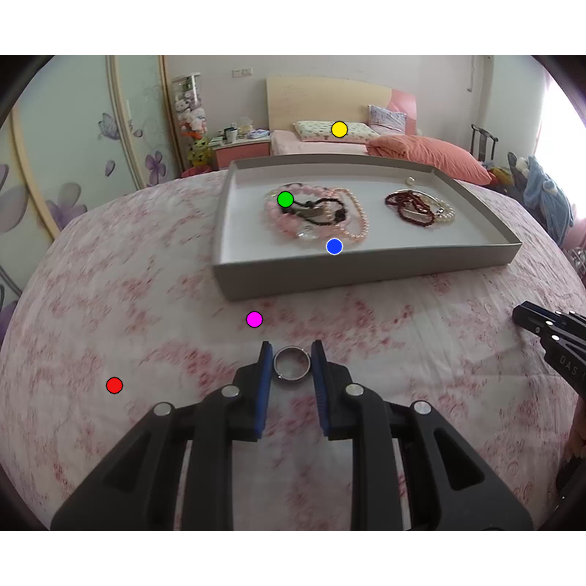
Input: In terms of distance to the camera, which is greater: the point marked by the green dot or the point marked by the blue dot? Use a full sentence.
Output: Of the point marked by the green dot and the point marked by the blue dot, the one sitting further away is the point marked by the green dot.
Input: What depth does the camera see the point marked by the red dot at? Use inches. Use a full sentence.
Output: In camera coordinates, the point marked by the red dot has a depth of 4.3 inches.
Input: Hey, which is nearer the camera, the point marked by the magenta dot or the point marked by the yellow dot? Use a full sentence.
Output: Between the point marked by the magenta dot and the point marked by the yellow dot, the one more in the foreground is the point marked by the magenta dot.
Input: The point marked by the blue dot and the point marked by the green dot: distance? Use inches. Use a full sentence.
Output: The Euclidean distance from the point marked by the blue dot to the point marked by the green dot measures 3.1 inches.
